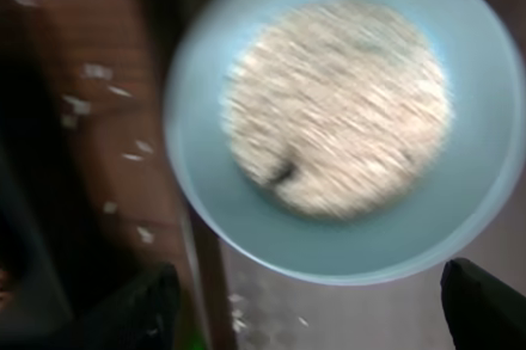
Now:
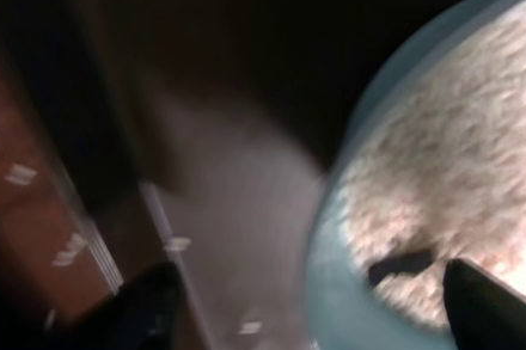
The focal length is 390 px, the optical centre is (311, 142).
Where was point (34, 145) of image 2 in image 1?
[134, 73]
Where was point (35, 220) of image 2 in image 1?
[120, 127]
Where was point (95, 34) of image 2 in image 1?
[187, 7]
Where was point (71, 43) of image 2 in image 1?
[172, 12]
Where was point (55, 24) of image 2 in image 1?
[166, 0]
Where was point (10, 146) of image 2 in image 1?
[119, 73]
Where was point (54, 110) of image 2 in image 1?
[152, 52]
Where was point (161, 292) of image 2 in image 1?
on the gripper
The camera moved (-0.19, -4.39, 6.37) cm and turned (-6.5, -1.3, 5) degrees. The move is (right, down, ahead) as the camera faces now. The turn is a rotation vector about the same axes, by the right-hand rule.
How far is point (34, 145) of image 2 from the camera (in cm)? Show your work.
In image 1: (134, 73)
Lens distortion: small
Corrected for the turn = (134, 73) rotated by (6.5, 1.3, -5) degrees = (133, 43)
Parallax in y = 43 - 145 = -102 px
Pixels from centre = 43 - 142 = -99 px
Depth = (focal length × move down - pixels from centre × move ahead) / parallax = (390 × (-4.39) - (-99) × 6.37) / (-102) = (-1712.1 - (-630.63)) / (-102) = -1081.47 / (-102) = 10.6 cm
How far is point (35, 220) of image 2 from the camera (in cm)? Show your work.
In image 1: (120, 127)
Lens distortion: small
Corrected for the turn = (120, 127) rotated by (6.5, 1.3, -5) degrees = (127, 99)
Parallax in y = 99 - 220 = -121 px
Pixels from centre = 99 - 142 = -43 px
Depth = (focal length × move down - pixels from centre × move ahead) / parallax = (390 × (-4.39) - (-43) × 6.37) / (-121) = (-1712.1 - (-273.91)) / (-121) = -1438.19 / (-121) = 11.9 cm
